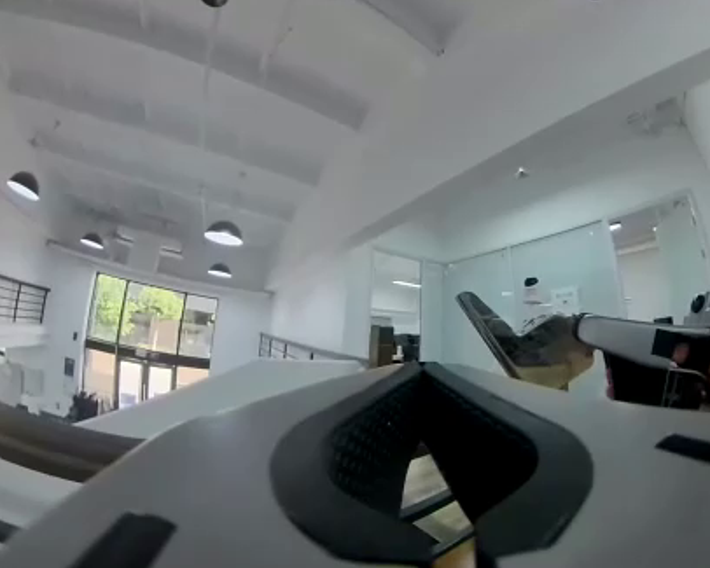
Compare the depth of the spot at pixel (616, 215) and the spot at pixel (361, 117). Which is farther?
The spot at pixel (361, 117)
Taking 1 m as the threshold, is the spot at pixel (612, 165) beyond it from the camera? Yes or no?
Yes
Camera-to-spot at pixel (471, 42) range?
1.4 m
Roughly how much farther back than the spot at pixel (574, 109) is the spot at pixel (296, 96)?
1.8 m
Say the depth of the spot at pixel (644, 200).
1.6 m
